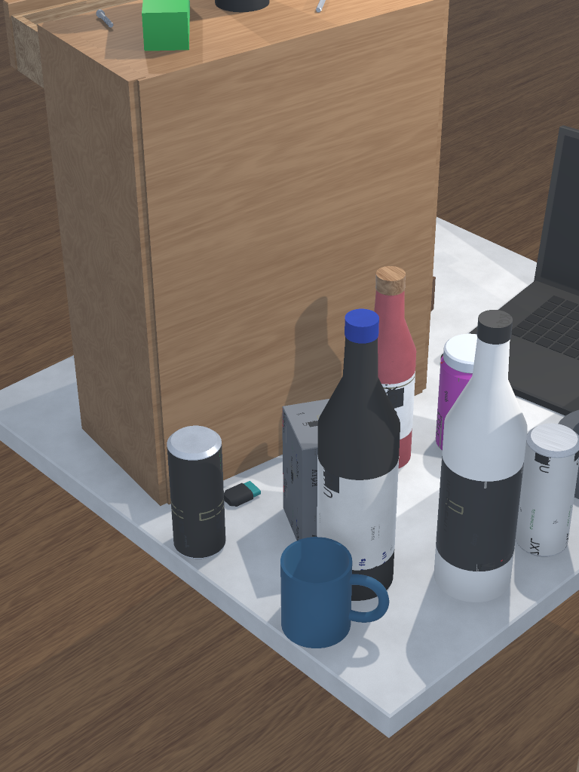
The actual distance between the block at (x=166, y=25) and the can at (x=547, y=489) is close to 57 centimetres.
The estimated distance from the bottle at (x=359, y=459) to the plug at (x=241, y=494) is 25 centimetres.
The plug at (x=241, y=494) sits 151 centimetres from the camera.
